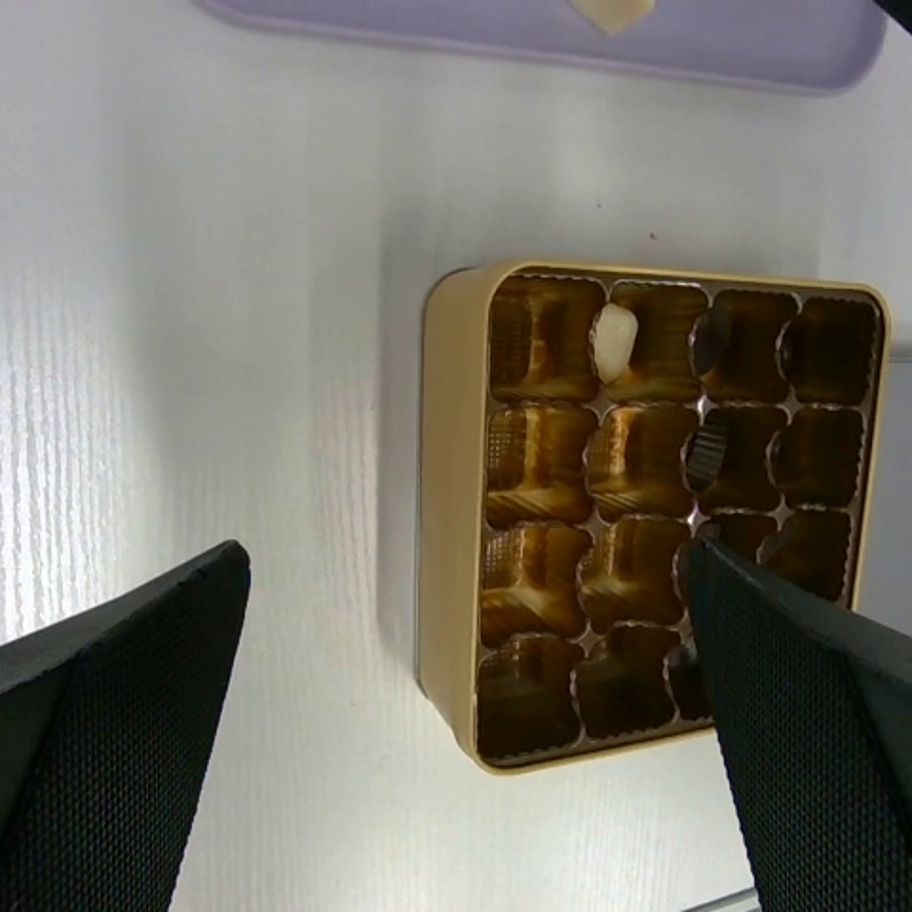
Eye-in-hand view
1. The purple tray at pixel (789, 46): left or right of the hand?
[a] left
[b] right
b
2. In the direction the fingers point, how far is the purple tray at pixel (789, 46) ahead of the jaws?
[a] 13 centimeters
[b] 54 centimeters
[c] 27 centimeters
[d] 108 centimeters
c
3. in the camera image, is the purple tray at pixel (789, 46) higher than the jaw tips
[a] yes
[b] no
a
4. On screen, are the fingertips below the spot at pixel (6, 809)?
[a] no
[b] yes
a
